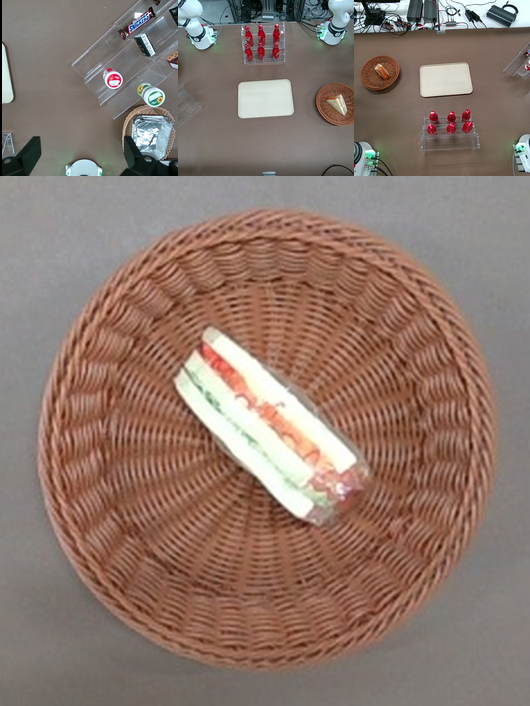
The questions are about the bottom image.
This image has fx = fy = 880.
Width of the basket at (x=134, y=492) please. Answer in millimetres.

290 millimetres

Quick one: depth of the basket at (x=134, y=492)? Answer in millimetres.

609 millimetres

